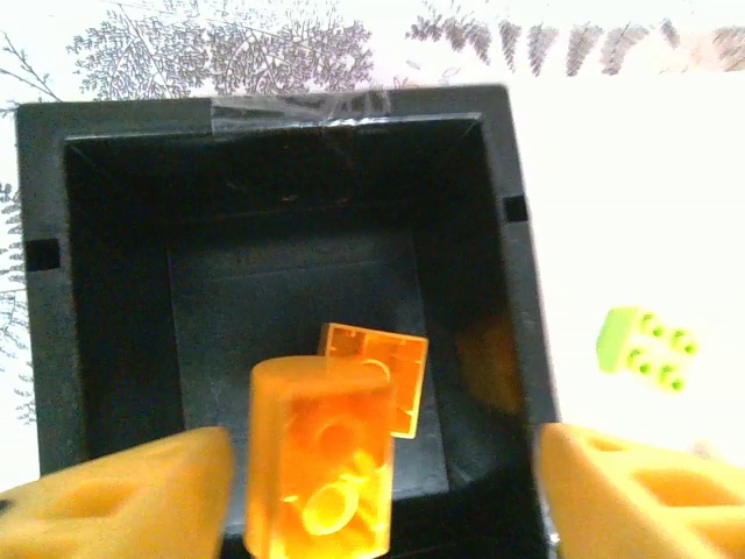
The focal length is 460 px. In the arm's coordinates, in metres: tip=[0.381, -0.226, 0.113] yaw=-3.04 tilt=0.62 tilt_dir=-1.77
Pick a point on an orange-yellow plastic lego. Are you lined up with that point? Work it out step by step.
Orange-yellow plastic lego: at (321, 410)
Going straight down, the gripper lands at: (380, 441)
Error right in the picture ≈ -0.012 m
Error up in the picture ≈ 0.007 m
Picture right, in the arm's axes = (cos(yaw), sin(yaw)) = (cos(-3.04), sin(-3.04)) = (-0.995, -0.101)
Picture up, in the arm's axes = (-sin(yaw), cos(yaw)) = (0.101, -0.995)
Move = error right × picture right + error up × picture up = -0.012 × (-0.995, -0.101) + 0.007 × (0.101, -0.995) = (0.013, -0.006) m
Goal = tip + move = (0.381, -0.226) + (0.013, -0.006) = (0.394, -0.232) m
Distance to move = √(0.013² + (-0.006)²) = 0.014 m
Lined up (within 0.02 m)? 0.014 < 0.02, so yes
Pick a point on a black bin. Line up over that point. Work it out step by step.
Black bin: at (200, 232)
Going straight down, the gripper lands at: (380, 441)
Error right in the picture ≈ -0.054 m
Error up in the picture ≈ 0.065 m
Picture right, in the arm's axes = (cos(yaw), sin(yaw)) = (cos(-3.04), sin(-3.04)) = (-0.995, -0.101)
Picture up, in the arm's axes = (-sin(yaw), cos(yaw)) = (0.101, -0.995)
Move = error right × picture right + error up × picture up = -0.054 × (-0.995, -0.101) + 0.065 × (0.101, -0.995) = (0.060, -0.059) m
Goal = tip + move = (0.381, -0.226) + (0.060, -0.059) = (0.441, -0.285) m
Distance to move = √(0.060² + (-0.059)²) = 0.084 m
Lined up before moving (within 0.02 m)? 0.084 ≥ 0.02, so no
